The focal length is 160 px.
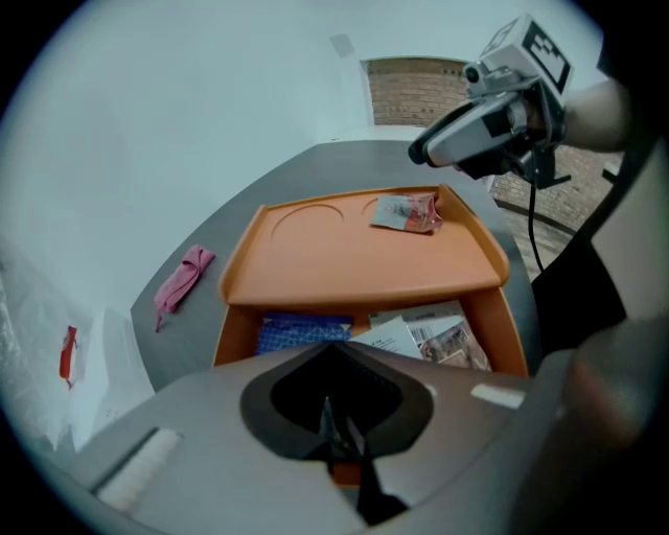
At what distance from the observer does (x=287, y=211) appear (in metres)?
0.192

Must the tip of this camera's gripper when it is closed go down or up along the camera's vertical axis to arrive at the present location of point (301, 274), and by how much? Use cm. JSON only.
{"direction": "up", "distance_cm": 4.8}

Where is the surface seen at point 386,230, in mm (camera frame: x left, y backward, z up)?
(-51, -140, 34)

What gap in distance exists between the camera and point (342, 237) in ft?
0.474

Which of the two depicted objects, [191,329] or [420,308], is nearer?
[420,308]

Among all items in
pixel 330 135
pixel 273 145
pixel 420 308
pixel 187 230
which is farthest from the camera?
pixel 330 135

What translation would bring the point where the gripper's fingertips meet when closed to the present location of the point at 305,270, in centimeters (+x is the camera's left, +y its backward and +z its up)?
(2.8, -2.0, 5.1)

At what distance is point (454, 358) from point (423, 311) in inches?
2.05

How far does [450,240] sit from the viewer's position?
0.385 ft

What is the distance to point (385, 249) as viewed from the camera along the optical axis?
127 millimetres

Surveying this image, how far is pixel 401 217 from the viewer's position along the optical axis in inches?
5.62

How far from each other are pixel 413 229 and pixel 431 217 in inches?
0.97

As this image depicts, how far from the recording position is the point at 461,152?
0.085 meters

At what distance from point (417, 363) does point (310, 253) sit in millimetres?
113

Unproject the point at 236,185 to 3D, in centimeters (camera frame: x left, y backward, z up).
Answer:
(34.4, -49.6, 30.1)

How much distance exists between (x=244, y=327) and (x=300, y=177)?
481 mm

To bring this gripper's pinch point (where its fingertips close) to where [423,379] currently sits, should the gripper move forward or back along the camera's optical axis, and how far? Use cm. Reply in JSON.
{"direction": "back", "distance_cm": 5.7}

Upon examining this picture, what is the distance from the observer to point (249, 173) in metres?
0.524

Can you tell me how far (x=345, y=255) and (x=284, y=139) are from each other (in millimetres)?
788

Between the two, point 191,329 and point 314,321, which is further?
point 191,329

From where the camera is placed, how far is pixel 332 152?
2.005ft

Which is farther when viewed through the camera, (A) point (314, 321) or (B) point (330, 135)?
(B) point (330, 135)

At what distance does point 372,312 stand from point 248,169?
661mm

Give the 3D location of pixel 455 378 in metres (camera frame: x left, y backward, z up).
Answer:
(-0.052, -0.047, -0.046)

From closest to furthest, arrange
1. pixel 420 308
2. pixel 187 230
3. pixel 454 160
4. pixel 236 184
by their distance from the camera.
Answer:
pixel 454 160 → pixel 420 308 → pixel 187 230 → pixel 236 184

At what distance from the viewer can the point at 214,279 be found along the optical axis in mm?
248

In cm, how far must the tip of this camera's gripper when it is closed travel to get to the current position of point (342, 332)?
3.2
